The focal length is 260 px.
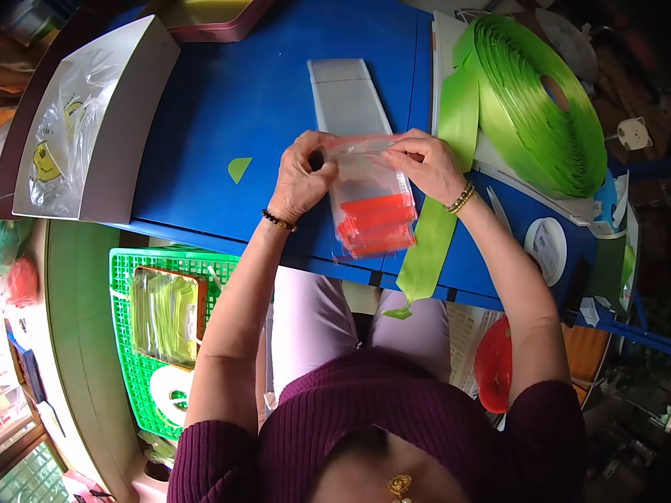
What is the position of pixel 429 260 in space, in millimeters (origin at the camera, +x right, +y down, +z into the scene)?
(140, 13, 367)

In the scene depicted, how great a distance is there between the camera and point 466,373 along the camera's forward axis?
0.644m

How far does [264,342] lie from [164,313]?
264mm

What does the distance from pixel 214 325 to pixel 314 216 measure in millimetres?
194

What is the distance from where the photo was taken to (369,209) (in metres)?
0.350

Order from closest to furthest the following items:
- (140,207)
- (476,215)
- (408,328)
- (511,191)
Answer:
1. (476,215)
2. (140,207)
3. (511,191)
4. (408,328)

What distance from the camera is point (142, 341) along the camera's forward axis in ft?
1.583

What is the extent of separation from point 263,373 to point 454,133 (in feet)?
1.879

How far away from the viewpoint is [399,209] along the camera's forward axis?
1.161 feet

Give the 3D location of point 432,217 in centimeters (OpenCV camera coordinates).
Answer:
(14.5, -5.1, 36.5)

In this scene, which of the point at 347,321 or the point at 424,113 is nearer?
the point at 424,113

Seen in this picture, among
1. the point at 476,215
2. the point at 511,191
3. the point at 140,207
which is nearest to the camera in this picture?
the point at 476,215

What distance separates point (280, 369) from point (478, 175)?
0.508 metres

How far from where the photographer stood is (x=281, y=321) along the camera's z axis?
47.0 centimetres

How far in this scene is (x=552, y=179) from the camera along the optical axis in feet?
0.914

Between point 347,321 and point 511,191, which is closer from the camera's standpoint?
point 511,191

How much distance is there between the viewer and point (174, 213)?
1.094ft

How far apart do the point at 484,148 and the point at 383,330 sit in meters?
0.392

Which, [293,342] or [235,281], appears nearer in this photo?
[235,281]

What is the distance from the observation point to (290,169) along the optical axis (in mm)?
284

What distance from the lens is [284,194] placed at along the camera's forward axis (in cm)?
28.5

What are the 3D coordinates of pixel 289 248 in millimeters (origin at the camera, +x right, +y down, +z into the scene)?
(-63, -5, 358)

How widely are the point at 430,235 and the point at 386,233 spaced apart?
71 millimetres
